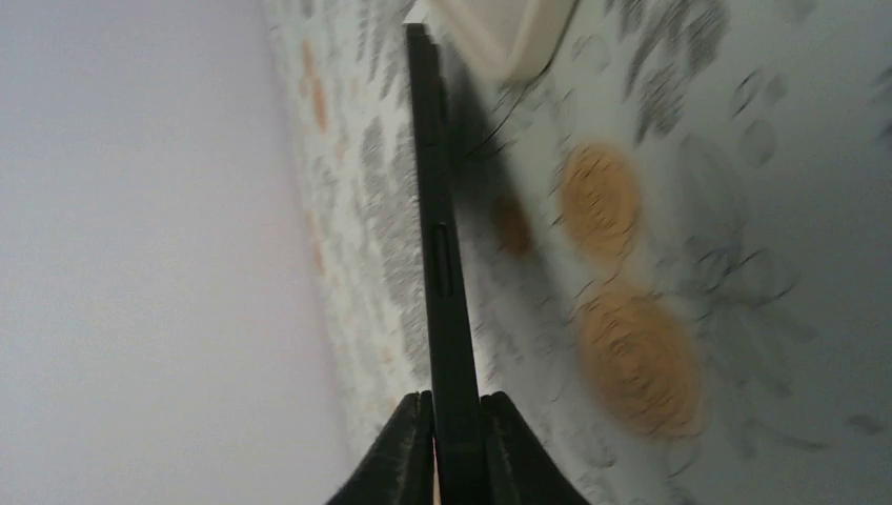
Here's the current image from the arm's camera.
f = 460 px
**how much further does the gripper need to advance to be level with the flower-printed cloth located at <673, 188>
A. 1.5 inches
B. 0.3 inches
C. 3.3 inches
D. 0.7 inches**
D

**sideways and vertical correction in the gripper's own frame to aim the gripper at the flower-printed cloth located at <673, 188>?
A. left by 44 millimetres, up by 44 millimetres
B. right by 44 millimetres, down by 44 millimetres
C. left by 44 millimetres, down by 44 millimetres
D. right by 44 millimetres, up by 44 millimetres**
D

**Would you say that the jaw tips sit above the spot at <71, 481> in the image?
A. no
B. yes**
B

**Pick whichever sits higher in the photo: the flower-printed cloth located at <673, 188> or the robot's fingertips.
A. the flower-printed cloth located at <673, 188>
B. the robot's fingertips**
A

